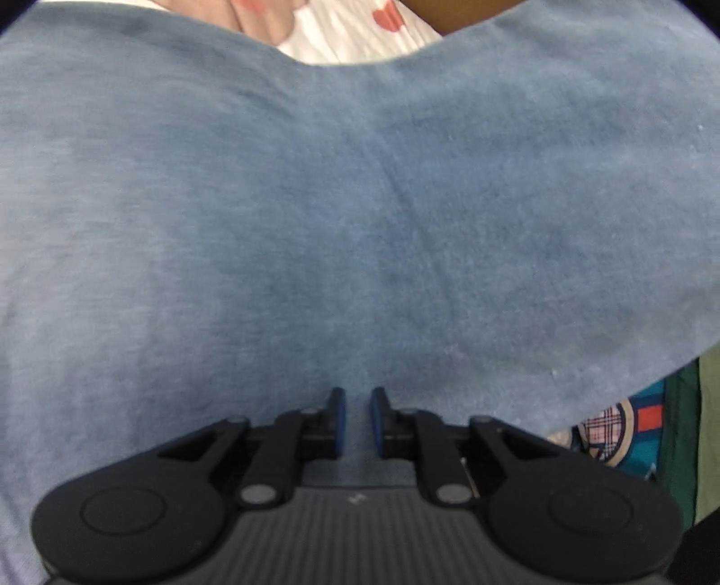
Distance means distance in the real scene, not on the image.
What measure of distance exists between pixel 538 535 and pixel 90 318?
0.398 ft

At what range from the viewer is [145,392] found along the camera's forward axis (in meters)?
0.086

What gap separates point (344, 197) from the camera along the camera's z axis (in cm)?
16.4

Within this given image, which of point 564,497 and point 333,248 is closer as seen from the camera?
point 564,497

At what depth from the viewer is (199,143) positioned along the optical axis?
114 mm

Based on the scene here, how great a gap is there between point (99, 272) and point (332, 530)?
9.7cm

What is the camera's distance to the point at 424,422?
0.094 meters

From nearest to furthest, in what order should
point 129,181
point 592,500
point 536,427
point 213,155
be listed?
point 592,500
point 129,181
point 213,155
point 536,427

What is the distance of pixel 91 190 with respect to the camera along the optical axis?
81 millimetres

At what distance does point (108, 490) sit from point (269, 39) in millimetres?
226

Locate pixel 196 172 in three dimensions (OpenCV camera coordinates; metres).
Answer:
(-0.063, -0.057, 0.113)

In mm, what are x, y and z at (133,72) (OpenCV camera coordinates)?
(-96, -105, 89)

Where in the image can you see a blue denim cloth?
(360,203)

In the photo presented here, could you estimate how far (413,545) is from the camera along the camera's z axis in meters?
0.042

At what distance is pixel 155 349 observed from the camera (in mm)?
91

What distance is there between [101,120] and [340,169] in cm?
12.3

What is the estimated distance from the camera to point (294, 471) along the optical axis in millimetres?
68

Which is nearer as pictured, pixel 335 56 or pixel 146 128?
pixel 146 128
